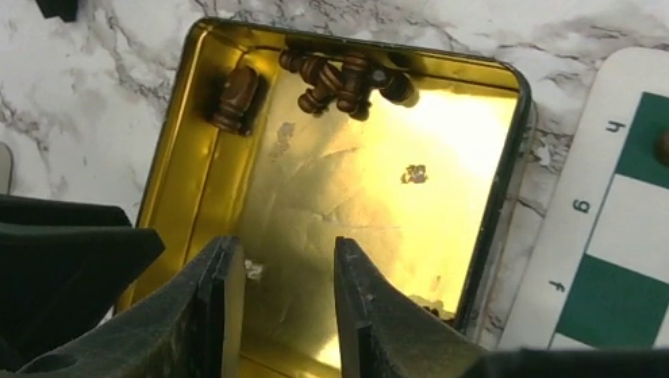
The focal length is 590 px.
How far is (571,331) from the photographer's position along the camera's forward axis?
26.2 cm

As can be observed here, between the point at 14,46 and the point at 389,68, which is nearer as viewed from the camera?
the point at 389,68

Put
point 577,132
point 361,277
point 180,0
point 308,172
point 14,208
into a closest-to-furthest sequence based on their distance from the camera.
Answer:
point 361,277, point 14,208, point 577,132, point 308,172, point 180,0

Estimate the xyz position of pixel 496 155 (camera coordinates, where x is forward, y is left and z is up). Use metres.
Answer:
(0.281, -0.076, 0.016)

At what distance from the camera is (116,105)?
0.382 metres

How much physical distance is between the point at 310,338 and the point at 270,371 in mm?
27

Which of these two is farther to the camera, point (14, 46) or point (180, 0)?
point (14, 46)

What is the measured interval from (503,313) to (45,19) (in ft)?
1.128

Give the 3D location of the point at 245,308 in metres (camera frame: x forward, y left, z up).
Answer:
(0.328, 0.050, -0.067)

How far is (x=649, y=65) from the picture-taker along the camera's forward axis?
25.8 centimetres

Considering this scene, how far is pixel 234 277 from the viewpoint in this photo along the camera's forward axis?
0.422ft

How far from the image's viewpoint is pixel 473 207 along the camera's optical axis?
0.928 feet

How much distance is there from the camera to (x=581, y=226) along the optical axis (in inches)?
10.40

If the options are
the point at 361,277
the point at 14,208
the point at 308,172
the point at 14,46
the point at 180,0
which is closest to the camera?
the point at 361,277

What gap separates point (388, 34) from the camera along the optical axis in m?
0.310

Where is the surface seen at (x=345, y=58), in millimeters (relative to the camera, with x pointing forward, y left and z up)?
(292, -5, 65)

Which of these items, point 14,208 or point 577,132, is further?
point 577,132

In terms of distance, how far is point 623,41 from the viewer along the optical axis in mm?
265

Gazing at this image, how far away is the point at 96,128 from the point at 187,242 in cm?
12.1

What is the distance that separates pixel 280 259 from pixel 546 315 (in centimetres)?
13.6

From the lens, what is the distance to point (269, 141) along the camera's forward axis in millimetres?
330

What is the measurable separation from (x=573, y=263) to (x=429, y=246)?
0.213 ft

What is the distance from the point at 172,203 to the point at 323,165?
0.084 m
